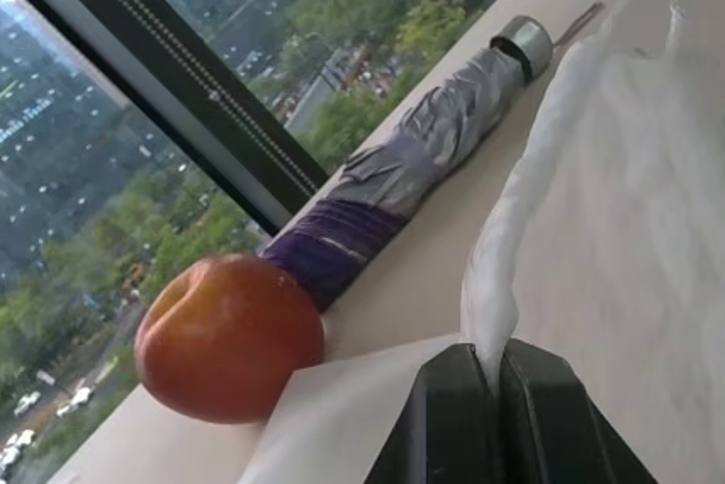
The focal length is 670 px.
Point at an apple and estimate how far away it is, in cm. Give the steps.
Pixel: (230, 330)
Edge pixels: (166, 405), (288, 275)
Size in the image = √((288 - 166)² + (405 - 275)²) = 178 px
Physical size ≈ 8.7 cm
Depth = focal length · physical size / size in the image = 670 · 8.7 / 178 = 32.7 cm
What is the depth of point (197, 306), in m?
0.31
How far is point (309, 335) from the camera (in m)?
0.33
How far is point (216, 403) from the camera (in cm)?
32.8
